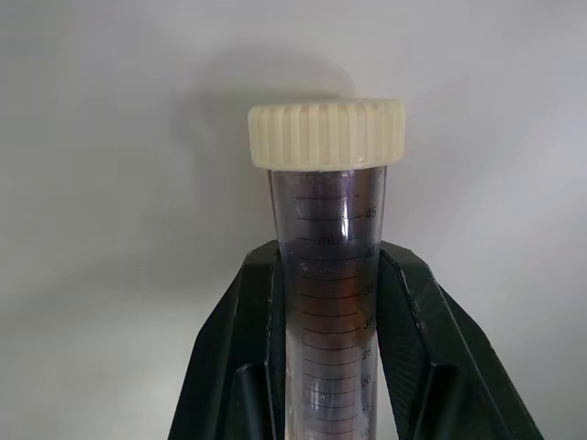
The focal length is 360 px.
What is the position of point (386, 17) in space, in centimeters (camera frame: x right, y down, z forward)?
(2.4, -5.2, 9.1)

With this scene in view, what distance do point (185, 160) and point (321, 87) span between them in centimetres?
4.2

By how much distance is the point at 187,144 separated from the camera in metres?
0.099

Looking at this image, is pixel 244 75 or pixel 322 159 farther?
pixel 244 75

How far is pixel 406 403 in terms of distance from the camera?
0.067m

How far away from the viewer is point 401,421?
7.2cm

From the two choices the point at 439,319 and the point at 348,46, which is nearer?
the point at 439,319

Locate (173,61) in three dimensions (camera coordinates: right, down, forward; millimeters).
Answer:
(-31, -41, 92)

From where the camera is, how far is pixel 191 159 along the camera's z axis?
0.100 metres

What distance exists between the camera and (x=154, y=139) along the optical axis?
0.098 meters

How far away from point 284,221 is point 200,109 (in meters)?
0.041

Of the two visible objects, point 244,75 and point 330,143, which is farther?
point 244,75

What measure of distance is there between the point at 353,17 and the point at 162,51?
4.9 cm

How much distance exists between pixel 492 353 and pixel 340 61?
0.247 feet

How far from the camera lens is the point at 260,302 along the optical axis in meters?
0.068

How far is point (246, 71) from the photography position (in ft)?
0.307

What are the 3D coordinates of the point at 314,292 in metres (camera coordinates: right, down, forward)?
(0.005, 0.016, 0.081)

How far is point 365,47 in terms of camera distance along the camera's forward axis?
0.306 feet

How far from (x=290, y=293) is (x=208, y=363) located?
0.029m

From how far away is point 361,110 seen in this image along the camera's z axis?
0.222 ft
